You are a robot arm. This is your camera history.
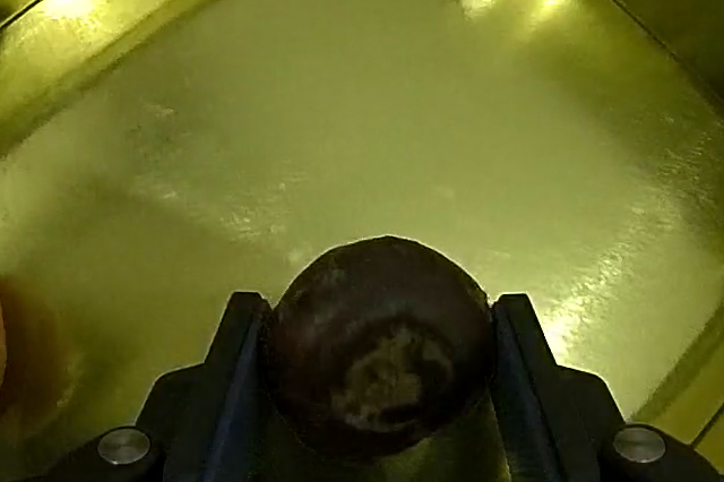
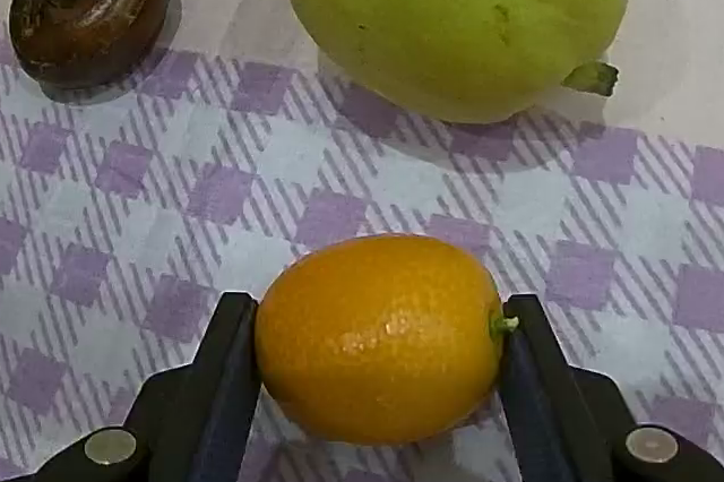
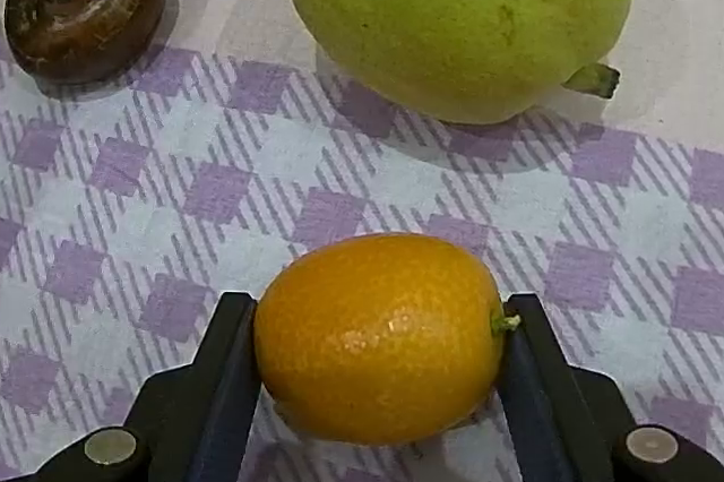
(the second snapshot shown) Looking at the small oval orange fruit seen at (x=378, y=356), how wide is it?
39mm
